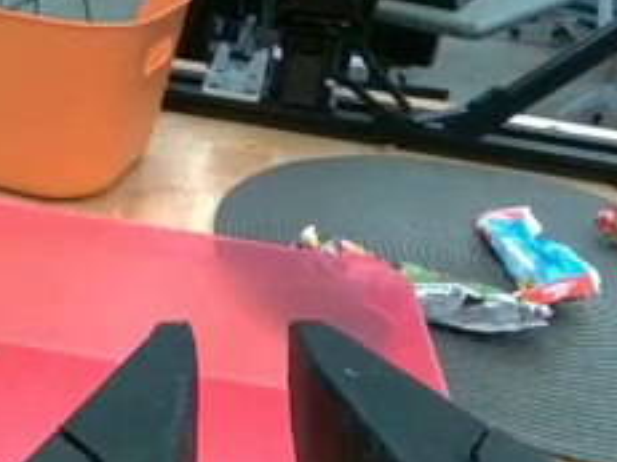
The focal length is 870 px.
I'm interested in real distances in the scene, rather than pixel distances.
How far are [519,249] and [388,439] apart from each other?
1.630 ft

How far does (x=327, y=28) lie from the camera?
0.728 metres

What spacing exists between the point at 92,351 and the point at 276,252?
0.098 metres

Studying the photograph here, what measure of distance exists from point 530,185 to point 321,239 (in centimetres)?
24.0

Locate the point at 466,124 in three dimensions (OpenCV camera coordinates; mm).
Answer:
(132, -94, 786)

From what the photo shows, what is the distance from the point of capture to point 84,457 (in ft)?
0.225

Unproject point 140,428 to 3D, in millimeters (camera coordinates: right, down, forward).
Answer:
(-15, 17, 75)

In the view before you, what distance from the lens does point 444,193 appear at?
679 mm

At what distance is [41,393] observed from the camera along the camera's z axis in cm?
36.2

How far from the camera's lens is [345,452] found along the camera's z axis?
8.6 centimetres

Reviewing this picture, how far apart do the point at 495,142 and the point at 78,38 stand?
1.387 feet

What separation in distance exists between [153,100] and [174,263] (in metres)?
0.243

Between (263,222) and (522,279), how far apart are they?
16.0 centimetres

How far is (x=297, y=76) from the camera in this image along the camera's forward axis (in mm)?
745

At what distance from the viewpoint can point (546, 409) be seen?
0.438m

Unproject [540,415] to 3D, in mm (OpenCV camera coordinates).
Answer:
(105, 86, 432)

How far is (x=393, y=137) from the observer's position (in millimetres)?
776

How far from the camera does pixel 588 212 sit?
0.700 metres
